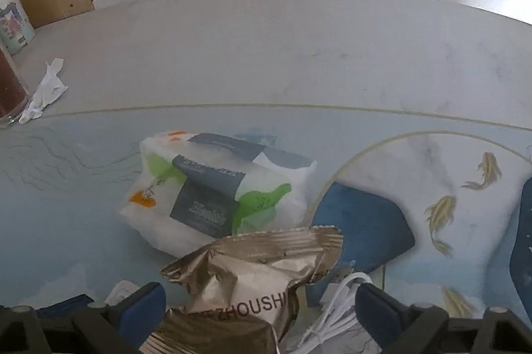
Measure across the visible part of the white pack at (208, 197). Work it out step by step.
Real size ≈ 10.8 cm
Edges: (137, 181), (303, 220)
Size in pixels = √((303 - 137)² + (220 - 181)²) = 171 px
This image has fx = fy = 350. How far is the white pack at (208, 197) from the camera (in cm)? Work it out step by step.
Distance = focal length · real size / size in pixels = 350 · 10.8 / 171 = 22.1 cm
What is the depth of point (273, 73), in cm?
32.8
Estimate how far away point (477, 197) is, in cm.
22.5
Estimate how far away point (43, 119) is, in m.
0.34
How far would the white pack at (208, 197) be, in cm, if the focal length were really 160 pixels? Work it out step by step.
Distance = focal length · real size / size in pixels = 160 · 10.8 / 171 = 10.1 cm
